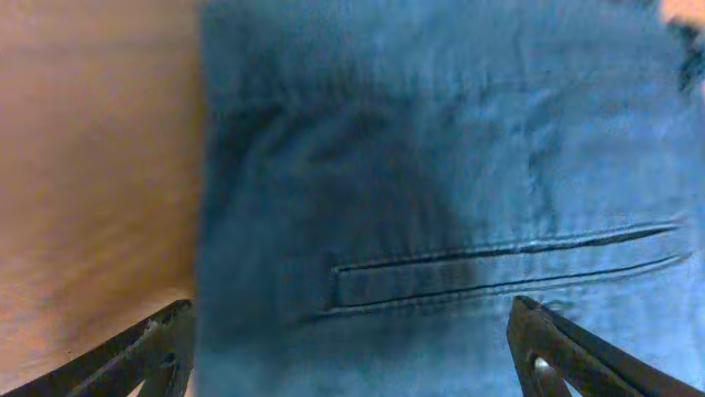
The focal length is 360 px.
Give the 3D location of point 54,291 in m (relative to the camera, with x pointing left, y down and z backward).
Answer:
(0.081, 0.026, -0.098)

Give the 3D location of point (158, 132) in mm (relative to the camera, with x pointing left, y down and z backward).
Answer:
(61, -20, -113)

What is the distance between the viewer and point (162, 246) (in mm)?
111

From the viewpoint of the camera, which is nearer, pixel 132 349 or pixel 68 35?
pixel 132 349

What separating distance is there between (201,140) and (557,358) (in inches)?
4.55

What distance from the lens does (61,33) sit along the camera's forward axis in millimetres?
104

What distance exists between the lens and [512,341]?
0.303 ft

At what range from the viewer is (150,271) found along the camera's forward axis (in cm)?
10.8

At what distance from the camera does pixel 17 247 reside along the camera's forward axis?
95 millimetres

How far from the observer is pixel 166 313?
0.085m

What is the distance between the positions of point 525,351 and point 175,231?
0.343 feet

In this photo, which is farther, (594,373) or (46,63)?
(46,63)

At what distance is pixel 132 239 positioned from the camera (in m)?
0.107

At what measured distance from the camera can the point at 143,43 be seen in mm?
113
